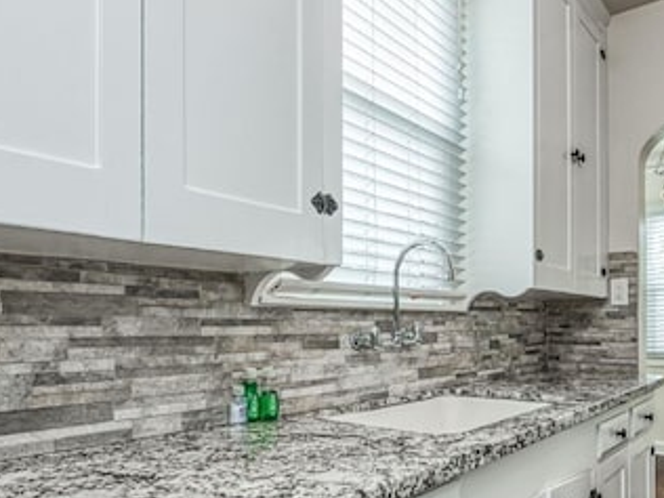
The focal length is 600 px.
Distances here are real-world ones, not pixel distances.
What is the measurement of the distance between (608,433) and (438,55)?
55.7 inches

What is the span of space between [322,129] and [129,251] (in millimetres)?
461

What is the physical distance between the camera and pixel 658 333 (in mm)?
4554

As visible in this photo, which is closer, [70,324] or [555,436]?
[70,324]

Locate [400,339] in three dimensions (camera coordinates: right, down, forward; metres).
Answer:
(0.21, 0.27, 1.72)

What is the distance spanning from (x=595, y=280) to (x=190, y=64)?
78.7 inches

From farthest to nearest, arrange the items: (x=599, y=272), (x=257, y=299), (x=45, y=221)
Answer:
(x=599, y=272)
(x=257, y=299)
(x=45, y=221)

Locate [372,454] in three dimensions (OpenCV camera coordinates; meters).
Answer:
(0.08, 0.38, 1.06)

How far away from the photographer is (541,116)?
6.85 ft

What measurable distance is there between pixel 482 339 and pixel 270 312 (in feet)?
3.59

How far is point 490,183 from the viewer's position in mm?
2120

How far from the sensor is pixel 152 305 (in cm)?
128

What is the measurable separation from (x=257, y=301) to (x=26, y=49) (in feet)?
2.39

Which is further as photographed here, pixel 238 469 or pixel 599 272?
pixel 599 272

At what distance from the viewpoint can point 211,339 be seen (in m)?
1.38

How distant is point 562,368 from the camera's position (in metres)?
2.67

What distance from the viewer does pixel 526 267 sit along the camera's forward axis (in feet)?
6.52

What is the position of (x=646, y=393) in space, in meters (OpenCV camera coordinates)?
(1.23, 0.57, 2.13)

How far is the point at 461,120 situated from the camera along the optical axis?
2238 millimetres

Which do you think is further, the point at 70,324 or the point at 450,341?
the point at 450,341

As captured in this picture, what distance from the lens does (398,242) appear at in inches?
75.5

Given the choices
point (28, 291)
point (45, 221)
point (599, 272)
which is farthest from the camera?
point (599, 272)

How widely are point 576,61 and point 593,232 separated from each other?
706mm
